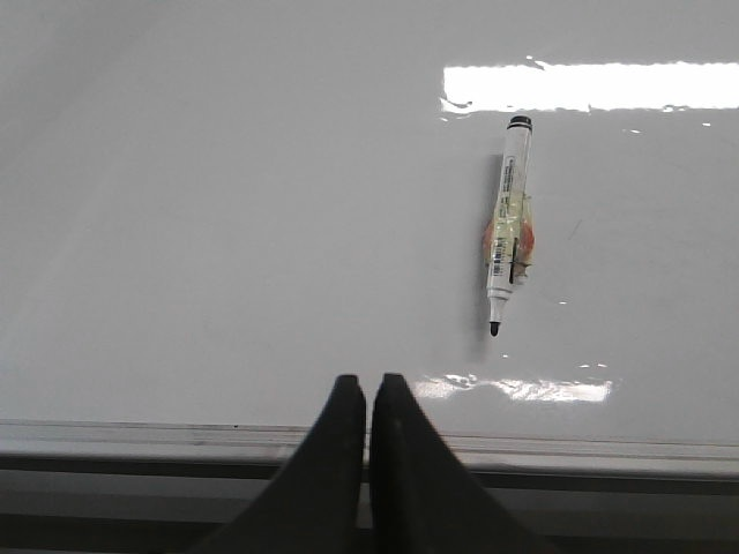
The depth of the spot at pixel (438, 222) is 36.3 cm.
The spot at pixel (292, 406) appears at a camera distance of 33.1 cm.
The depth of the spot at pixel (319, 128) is 38.3 cm.
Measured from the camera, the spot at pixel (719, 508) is 33.1 cm away.
